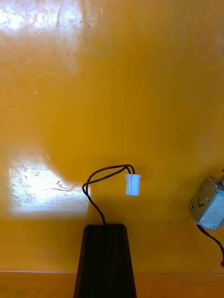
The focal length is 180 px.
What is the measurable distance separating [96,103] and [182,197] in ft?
0.198

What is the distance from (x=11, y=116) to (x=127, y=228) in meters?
0.080

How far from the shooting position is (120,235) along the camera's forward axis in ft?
0.300

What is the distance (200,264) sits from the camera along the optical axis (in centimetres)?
11.1

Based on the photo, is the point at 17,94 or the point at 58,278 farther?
the point at 58,278

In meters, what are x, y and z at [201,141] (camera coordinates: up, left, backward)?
(0.001, -0.038, -0.073)

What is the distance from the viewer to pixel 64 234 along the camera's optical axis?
0.338ft

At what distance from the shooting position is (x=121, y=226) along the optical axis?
0.315 ft

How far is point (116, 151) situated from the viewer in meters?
0.077

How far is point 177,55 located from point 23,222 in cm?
10.7

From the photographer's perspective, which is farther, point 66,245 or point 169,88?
point 66,245

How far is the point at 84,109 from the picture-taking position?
0.069 meters

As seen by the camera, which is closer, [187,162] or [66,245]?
[187,162]

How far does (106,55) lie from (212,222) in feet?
0.270

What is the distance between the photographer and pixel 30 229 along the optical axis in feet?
0.336

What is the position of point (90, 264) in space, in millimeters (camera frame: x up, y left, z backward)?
(-52, 7, -78)

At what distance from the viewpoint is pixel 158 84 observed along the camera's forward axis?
6.4 cm

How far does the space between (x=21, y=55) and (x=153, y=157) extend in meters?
0.062

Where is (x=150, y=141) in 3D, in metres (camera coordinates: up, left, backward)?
(0.001, -0.018, -0.075)

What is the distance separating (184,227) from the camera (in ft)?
0.319

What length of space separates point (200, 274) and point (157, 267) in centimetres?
2.9
